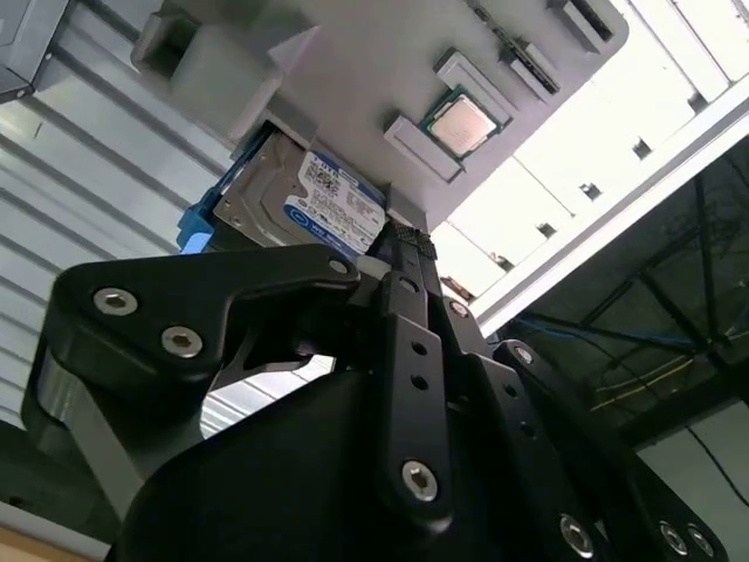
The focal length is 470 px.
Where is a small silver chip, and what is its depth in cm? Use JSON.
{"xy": [461, 125], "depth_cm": 28.7}
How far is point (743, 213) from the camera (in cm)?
118.9
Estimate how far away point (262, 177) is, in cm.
21.2
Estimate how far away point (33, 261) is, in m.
0.369
